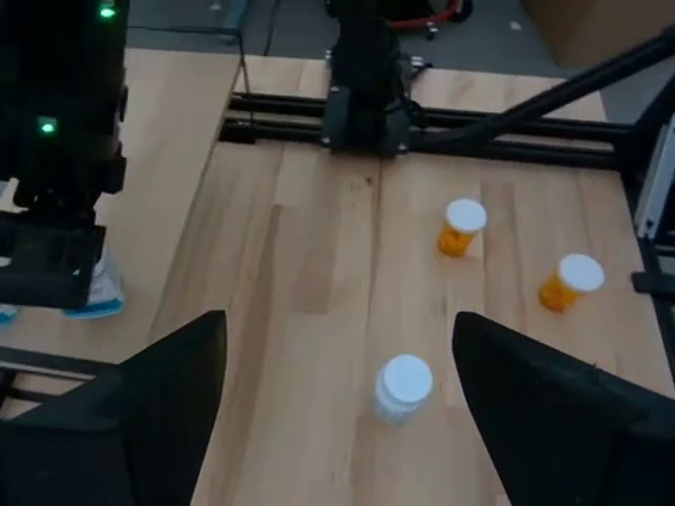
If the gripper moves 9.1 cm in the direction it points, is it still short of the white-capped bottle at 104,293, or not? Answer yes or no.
yes
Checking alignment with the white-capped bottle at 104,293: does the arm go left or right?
left
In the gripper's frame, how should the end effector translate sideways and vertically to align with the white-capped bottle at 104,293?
left: 16.0 cm, then down: 8.4 cm
